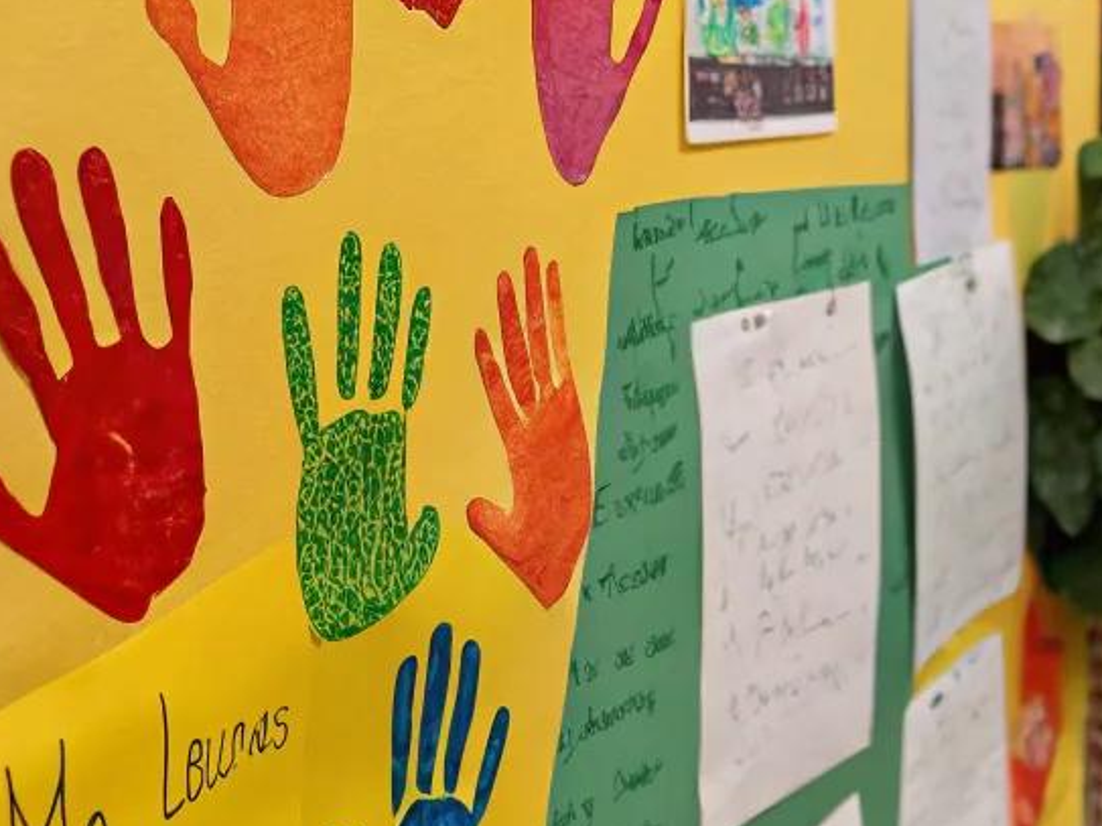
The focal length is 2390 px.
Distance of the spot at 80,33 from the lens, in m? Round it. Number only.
0.67
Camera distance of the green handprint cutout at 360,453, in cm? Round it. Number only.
79
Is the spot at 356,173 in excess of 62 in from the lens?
Nope
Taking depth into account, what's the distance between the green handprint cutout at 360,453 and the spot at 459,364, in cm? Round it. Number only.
7
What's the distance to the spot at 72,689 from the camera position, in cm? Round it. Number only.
67
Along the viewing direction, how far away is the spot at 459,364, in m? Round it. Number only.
0.86
